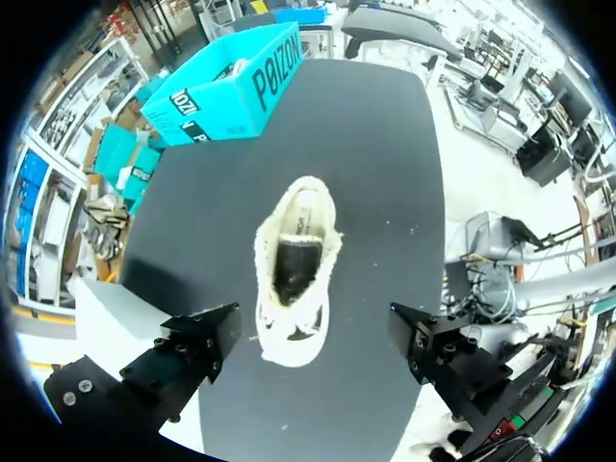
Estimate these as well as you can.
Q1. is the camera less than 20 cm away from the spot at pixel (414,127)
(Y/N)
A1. N

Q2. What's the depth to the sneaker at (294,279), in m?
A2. Somewhere near 0.234 m.

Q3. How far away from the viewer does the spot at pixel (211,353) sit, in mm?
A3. Looks like 63 mm.

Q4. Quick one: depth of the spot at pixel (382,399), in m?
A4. Close to 0.228 m.

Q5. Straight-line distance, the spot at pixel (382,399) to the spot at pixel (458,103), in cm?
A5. Estimated: 217.1 cm.

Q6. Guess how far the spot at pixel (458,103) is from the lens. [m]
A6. 1.216 m.

